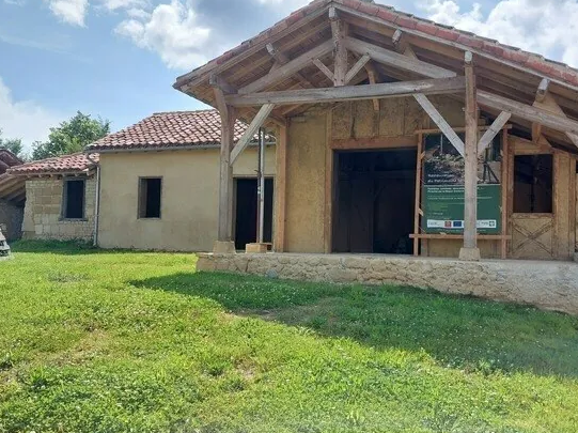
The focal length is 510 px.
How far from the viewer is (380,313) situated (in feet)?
19.2

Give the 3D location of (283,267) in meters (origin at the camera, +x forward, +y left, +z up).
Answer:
(8.51, 0.08, -0.86)

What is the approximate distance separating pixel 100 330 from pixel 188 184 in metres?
10.6

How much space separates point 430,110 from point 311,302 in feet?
11.3

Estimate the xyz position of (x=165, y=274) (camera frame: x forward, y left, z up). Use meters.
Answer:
(8.82, 2.11, -0.99)

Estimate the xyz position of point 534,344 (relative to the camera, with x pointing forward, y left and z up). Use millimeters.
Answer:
(5080, -2539, -1325)

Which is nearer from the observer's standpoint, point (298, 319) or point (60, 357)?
point (60, 357)

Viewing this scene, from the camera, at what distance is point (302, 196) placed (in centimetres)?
1020

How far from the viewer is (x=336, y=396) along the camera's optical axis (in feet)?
12.3

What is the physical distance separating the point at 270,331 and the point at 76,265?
6.45 m

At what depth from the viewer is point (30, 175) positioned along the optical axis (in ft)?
59.5

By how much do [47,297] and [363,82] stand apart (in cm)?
663

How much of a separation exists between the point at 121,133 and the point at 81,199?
284cm

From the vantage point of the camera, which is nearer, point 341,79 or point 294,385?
point 294,385

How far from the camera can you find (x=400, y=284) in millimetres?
7621

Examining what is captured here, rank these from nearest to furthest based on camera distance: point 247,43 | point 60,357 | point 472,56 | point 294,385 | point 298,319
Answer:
point 294,385, point 60,357, point 298,319, point 472,56, point 247,43

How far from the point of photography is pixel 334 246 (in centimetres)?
1147

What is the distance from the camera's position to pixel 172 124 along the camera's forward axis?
1792cm

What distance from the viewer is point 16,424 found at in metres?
3.73

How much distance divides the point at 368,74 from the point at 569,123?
12.2ft

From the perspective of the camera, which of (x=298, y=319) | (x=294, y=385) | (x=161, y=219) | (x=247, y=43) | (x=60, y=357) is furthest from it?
(x=161, y=219)

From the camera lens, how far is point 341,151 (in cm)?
1026

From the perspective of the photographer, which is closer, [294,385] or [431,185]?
[294,385]
